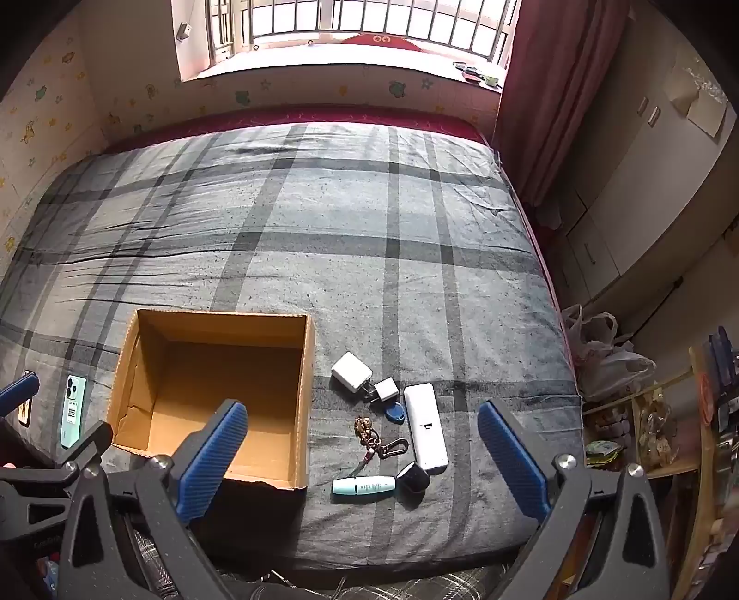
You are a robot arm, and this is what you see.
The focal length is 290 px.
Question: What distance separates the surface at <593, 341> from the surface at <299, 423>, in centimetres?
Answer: Looks like 124.0 centimetres.

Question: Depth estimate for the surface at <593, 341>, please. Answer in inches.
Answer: Close to 36.9 inches.

